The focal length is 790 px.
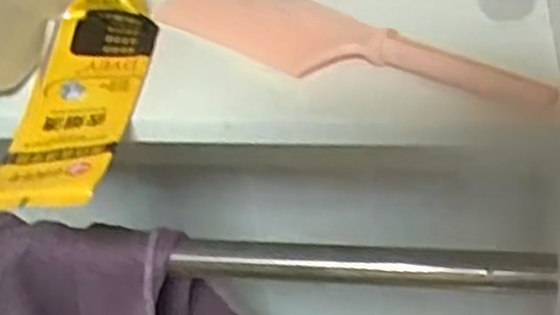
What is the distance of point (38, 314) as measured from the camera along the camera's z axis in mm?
416

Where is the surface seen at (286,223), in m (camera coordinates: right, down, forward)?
(0.004, 0.042, 0.506)

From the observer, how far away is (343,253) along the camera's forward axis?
373 millimetres

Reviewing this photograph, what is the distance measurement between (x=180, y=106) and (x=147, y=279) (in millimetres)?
107

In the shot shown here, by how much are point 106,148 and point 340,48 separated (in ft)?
0.335

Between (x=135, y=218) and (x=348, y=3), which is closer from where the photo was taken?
(x=348, y=3)

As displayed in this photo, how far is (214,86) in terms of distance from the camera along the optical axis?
1.076 ft

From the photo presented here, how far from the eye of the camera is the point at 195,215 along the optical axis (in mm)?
511

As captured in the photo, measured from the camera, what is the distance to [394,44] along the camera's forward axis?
1.027 feet

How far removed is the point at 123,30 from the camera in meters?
0.365

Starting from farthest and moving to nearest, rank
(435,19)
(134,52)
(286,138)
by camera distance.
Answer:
(435,19), (134,52), (286,138)

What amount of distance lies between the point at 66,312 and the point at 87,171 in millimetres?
149

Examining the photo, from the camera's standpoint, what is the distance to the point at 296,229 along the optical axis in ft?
1.664

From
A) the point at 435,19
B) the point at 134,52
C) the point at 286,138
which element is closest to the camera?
the point at 286,138

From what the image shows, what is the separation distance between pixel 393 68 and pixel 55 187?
0.139 m

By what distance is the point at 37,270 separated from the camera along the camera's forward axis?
39.9 centimetres

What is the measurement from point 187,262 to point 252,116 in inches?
4.19

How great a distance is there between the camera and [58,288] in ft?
1.324

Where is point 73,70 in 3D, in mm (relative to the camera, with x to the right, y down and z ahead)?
(-89, -38, 342)

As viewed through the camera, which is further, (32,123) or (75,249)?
(75,249)

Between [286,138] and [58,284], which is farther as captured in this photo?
[58,284]

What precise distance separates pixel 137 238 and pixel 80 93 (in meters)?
0.095

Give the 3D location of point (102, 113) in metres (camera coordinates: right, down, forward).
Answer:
(-0.072, -0.018, 0.320)
